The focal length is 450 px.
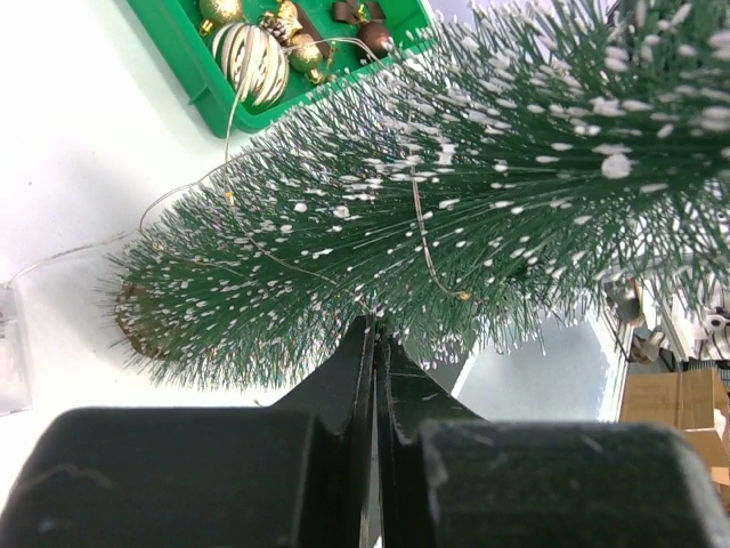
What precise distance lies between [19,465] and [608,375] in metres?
1.023

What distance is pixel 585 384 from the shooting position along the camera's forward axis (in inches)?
34.71

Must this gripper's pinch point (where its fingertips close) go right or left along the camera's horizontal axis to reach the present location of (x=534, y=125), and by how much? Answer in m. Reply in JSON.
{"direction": "right", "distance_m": 0.035}

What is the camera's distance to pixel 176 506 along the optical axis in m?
0.030

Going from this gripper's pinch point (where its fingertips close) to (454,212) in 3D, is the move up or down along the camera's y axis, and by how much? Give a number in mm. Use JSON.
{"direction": "up", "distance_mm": 35}

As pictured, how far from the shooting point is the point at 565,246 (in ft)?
0.349

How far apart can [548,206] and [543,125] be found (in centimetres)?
1.8

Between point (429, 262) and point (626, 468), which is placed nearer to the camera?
point (626, 468)

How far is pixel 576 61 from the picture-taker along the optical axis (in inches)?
3.57

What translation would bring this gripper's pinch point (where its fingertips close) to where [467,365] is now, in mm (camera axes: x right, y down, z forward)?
(130, 104, 454)

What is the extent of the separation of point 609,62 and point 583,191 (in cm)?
2.6

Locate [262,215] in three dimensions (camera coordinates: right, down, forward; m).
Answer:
(-0.040, -0.022, 0.167)

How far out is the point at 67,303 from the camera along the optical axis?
0.300 m

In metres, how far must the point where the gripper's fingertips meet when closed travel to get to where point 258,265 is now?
0.058

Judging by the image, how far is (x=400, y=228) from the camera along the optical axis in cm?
13.0

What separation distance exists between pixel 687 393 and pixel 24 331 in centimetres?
262.0

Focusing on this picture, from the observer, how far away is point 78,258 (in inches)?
12.17

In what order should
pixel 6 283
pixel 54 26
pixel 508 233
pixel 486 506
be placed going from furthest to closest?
pixel 54 26
pixel 6 283
pixel 508 233
pixel 486 506

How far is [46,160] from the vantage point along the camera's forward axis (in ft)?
1.001

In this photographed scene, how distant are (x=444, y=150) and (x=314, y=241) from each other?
58mm

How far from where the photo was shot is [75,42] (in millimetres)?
332

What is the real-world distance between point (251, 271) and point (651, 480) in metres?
0.167

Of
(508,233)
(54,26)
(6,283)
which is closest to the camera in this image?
(508,233)

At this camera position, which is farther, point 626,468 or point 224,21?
point 224,21

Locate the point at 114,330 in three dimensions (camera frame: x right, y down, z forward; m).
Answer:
(-0.184, 0.040, 0.318)

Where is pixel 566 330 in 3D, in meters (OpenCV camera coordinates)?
(0.378, 0.108, 0.858)

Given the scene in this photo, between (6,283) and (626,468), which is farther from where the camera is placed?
(6,283)
